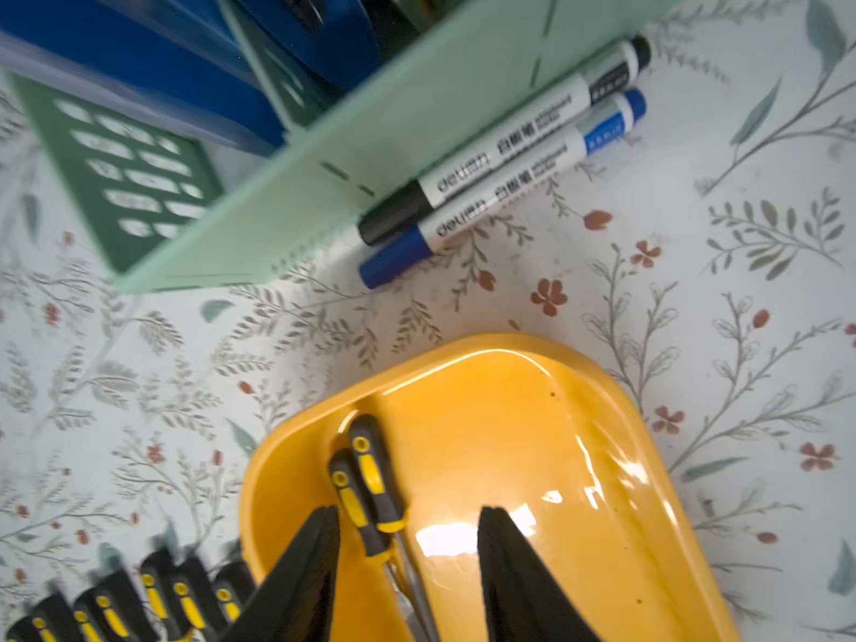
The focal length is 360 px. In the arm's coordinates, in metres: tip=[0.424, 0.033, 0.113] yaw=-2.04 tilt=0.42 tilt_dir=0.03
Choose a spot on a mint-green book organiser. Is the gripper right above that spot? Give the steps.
Mint-green book organiser: pixel (501, 48)
Where the gripper would land: (454, 399)
Offset right in the image ≈ 0.019 m
Offset up in the image ≈ 0.127 m
Image right, in the arm's axes = (cos(yaw), sin(yaw)) = (cos(-2.04), sin(-2.04)) = (-0.452, -0.892)
Image up, in the arm's axes = (-sin(yaw), cos(yaw)) = (0.892, -0.452)
Move = offset right * image right + offset up * image up = 0.019 * (-0.452, -0.892) + 0.127 * (0.892, -0.452) = (0.105, -0.074) m
New position = tip + move = (0.424, 0.033) + (0.105, -0.074) = (0.529, -0.041) m
Distance to move = sqrt(0.105^2 + (-0.074)^2) = 0.128 m
Lined up (within 0.02 m)? 0.128 >= 0.02, so no
